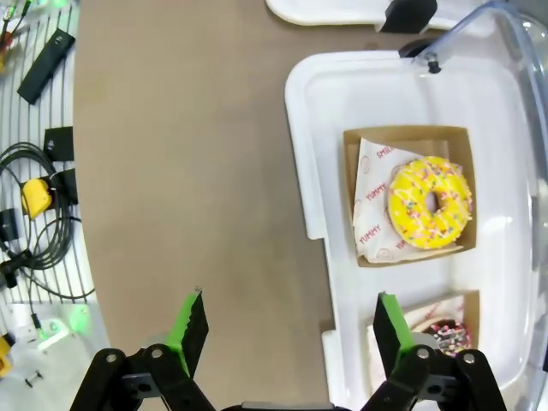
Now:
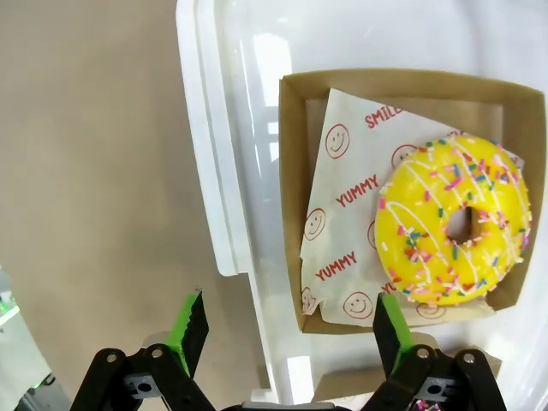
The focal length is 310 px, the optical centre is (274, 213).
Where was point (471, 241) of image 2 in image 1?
[440, 210]
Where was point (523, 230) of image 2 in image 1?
[467, 199]
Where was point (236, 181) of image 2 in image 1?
[319, 184]
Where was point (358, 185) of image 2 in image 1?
[376, 188]
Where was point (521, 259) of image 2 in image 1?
[471, 218]
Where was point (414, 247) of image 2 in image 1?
[411, 210]
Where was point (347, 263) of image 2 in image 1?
[375, 231]
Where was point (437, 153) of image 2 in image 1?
[414, 164]
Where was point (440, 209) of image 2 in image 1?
[420, 189]
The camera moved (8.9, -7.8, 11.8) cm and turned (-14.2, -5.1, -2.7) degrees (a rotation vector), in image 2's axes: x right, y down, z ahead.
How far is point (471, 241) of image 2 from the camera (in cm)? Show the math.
Same point in image 1: (440, 210)
Lens distortion: too large to triangulate
Depth: about 14.3 cm
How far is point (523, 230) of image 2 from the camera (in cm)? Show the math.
Same point in image 1: (467, 199)
Lens distortion: too large to triangulate
Depth: about 12.8 cm
